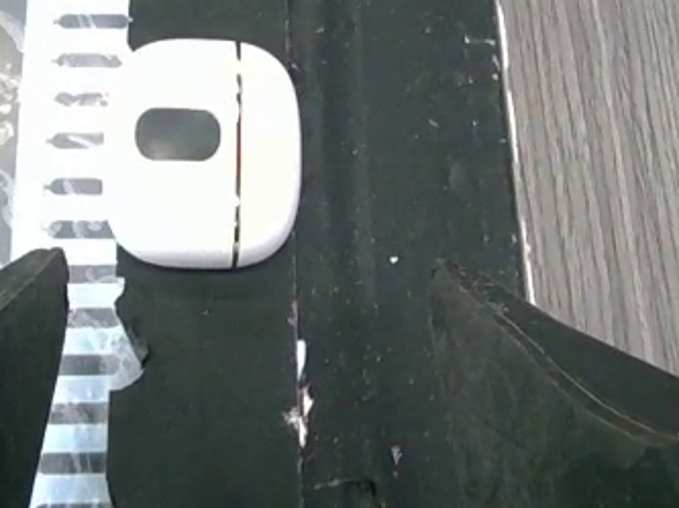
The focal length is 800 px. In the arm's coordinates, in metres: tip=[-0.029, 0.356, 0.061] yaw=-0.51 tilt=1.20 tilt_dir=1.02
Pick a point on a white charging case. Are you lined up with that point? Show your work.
White charging case: at (202, 135)
Where the gripper would land, going straight down: (229, 319)
Error right in the image ≈ -0.007 m
Error up in the image ≈ 0.036 m
Image right, in the arm's axes = (cos(yaw), sin(yaw)) = (cos(-0.51), sin(-0.51)) = (0.873, -0.488)
Image up, in the arm's axes = (-sin(yaw), cos(yaw)) = (0.488, 0.873)
Move = error right × image right + error up × image up = -0.007 × (0.873, -0.488) + 0.036 × (0.488, 0.873) = (0.011, 0.035) m
Goal = tip + move = (-0.029, 0.356) + (0.011, 0.035) = (-0.018, 0.391) m
Length of the move = √(0.011² + 0.035²) = 0.037 m
Lined up (within 0.02 m)? 0.037 ≥ 0.02, so no
